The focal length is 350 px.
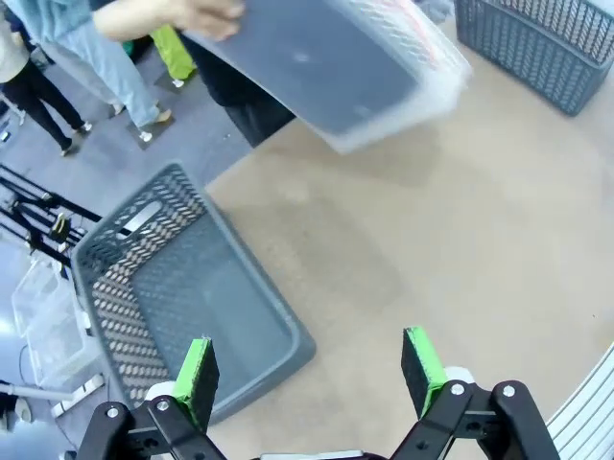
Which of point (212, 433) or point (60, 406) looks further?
point (60, 406)

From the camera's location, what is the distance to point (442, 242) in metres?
0.43

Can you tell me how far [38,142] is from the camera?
8.330ft

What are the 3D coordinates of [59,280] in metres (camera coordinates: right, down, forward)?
(-1.402, 0.279, 1.610)

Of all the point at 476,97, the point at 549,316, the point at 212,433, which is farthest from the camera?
the point at 476,97

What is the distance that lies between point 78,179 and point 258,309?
2312mm

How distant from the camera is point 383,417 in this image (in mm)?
367

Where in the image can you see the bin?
(336, 68)

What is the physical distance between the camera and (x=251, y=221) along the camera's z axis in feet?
1.69

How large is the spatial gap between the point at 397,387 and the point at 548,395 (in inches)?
7.78

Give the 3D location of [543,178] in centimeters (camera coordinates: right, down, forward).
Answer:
(34.6, -7.7, 42.0)

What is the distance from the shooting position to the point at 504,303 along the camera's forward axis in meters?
0.38

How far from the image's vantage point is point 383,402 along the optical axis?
0.37 meters

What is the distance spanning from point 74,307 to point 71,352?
11.95 inches

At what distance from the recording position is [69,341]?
156.6 centimetres

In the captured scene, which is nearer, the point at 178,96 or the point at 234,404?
the point at 234,404

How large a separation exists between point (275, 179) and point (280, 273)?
15.2cm

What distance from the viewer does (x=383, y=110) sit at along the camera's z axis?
1.187ft
